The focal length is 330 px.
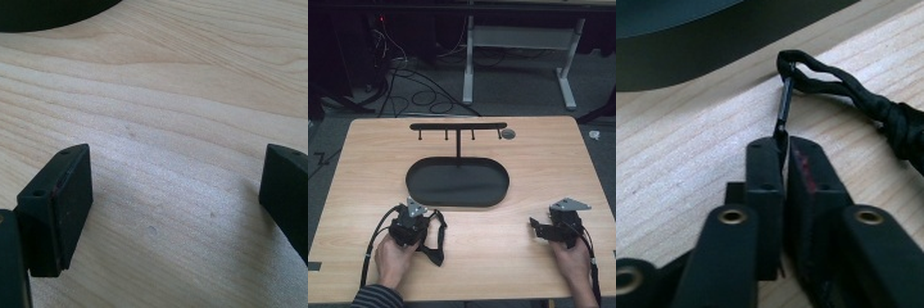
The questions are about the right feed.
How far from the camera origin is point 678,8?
140 millimetres

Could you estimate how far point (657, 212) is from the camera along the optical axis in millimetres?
109

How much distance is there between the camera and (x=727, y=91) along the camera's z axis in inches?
5.01

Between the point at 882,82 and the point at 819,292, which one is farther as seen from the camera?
the point at 882,82

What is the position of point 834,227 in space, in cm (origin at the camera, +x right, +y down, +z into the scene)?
(1.4, 1.7, 7.6)

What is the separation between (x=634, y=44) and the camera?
3.97 inches

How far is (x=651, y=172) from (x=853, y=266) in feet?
0.25

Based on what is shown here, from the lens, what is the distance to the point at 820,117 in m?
0.12

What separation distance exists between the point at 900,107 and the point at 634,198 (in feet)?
0.32

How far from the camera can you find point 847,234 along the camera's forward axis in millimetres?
68

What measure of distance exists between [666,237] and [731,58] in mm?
72

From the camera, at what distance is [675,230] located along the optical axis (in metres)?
0.11

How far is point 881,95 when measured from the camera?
12.1 centimetres

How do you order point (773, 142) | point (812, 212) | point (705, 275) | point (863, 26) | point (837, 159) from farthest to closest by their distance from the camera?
point (863, 26) → point (837, 159) → point (773, 142) → point (812, 212) → point (705, 275)

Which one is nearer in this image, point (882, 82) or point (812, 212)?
point (812, 212)

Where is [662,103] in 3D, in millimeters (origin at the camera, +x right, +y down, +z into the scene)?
(-42, -20, 124)

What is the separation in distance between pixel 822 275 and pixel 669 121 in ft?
0.25

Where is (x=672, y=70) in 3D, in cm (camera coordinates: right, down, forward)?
(-3.6, -3.1, 11.9)

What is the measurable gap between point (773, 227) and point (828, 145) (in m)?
0.05

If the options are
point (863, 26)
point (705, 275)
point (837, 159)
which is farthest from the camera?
point (863, 26)

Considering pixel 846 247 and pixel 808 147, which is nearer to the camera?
pixel 846 247

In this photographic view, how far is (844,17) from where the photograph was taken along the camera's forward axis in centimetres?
14.3

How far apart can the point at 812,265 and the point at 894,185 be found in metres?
0.05
